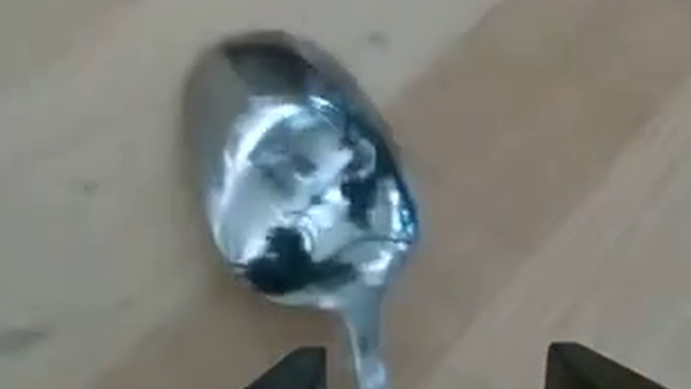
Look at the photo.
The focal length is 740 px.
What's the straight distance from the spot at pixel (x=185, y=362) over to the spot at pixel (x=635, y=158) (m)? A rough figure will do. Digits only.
0.12
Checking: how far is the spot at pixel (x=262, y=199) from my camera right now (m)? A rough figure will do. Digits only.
0.13
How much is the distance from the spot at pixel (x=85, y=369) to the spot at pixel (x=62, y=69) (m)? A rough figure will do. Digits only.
0.05
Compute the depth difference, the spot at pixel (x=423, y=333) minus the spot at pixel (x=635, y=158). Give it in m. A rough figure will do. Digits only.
-0.03
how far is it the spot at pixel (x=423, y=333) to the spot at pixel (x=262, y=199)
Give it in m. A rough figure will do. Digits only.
0.05
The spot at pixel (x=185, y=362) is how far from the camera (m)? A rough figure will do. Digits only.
0.14
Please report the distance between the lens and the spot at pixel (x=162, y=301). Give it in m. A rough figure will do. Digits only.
0.14
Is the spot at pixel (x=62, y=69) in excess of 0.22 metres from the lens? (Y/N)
N
